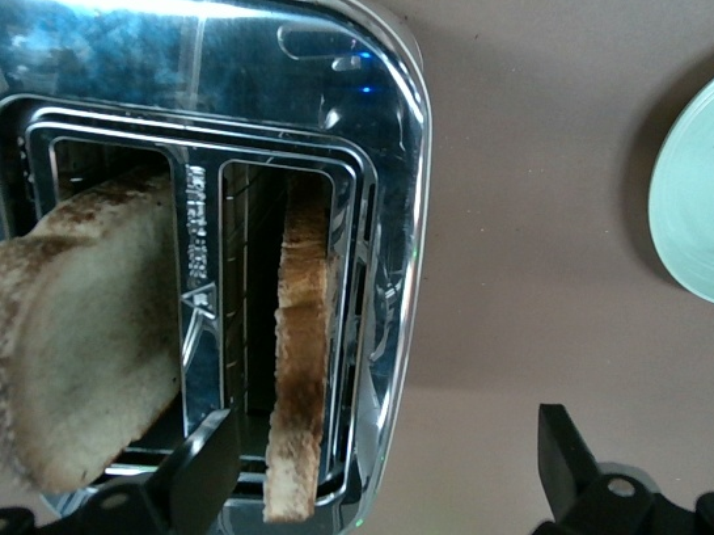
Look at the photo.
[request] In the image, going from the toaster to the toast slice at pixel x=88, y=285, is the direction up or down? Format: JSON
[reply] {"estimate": "down"}
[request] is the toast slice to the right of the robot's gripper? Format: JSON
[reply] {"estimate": false}
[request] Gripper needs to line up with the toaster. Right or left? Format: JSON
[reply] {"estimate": "left"}
